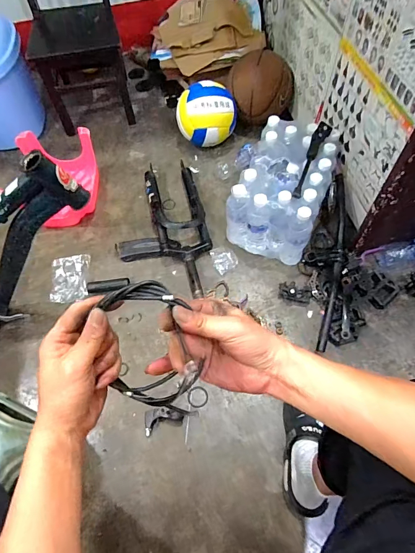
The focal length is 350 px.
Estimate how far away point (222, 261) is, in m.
1.026
